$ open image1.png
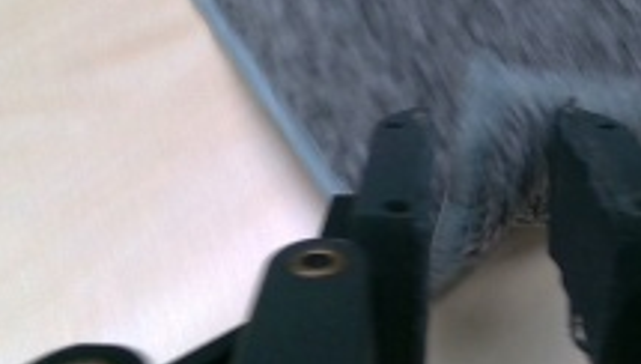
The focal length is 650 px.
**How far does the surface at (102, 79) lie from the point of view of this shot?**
19.2cm

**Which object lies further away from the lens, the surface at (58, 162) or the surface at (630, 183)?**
The surface at (58, 162)

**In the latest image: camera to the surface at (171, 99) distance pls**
18.3cm

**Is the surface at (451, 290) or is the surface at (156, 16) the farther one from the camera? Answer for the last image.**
The surface at (156, 16)

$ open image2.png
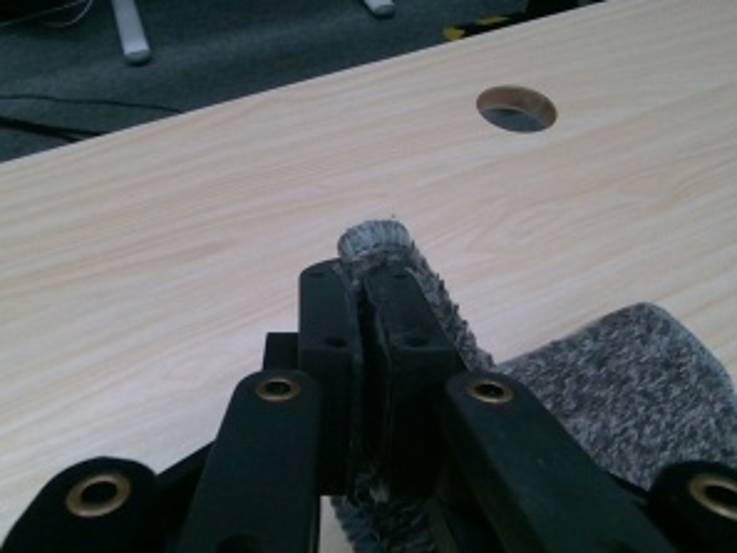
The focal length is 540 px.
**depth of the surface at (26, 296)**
24.0cm

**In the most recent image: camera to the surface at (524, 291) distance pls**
26.8cm

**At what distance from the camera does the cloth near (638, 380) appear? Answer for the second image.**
22.7cm

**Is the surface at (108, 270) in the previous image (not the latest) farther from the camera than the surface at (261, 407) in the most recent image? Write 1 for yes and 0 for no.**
1

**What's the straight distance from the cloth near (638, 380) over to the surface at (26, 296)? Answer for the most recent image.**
27.3cm

